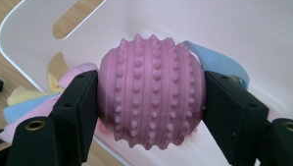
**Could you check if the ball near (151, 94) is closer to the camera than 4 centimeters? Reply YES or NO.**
NO

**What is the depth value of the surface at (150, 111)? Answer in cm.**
around 9.1 centimeters

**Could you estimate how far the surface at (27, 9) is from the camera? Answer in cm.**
around 16.8 centimeters

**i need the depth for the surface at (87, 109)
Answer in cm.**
around 8.1 centimeters

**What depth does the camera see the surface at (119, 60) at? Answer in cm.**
around 9.4 centimeters

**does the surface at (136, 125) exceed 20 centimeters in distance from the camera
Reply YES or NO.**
NO

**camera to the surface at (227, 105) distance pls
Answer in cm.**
around 8.2 centimeters

